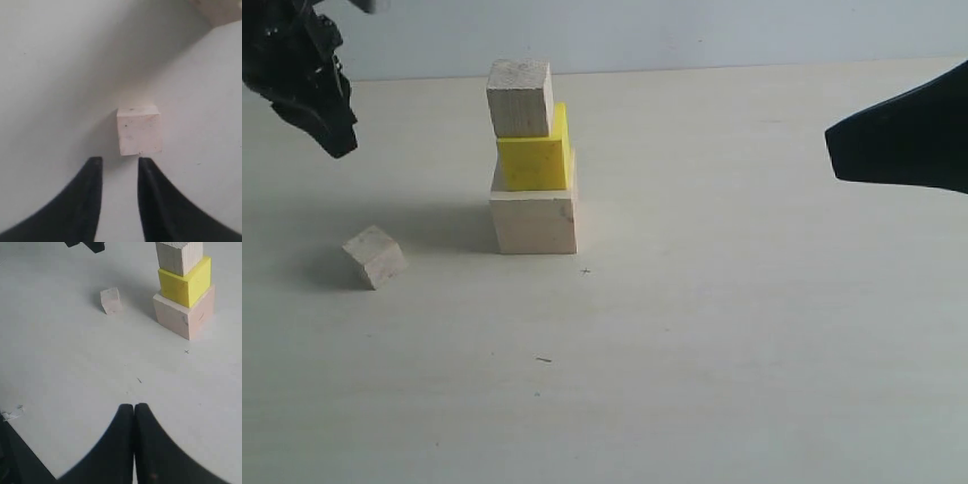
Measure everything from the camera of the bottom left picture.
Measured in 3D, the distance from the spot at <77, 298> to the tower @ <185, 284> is 33.8 centimeters.
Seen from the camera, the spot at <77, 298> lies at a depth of 63.8 centimeters.
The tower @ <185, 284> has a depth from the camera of 37.7 centimeters.
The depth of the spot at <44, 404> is 50.8 centimeters.
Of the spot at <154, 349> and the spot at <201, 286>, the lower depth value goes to the spot at <201, 286>.
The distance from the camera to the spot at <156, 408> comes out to 43.9 centimeters.
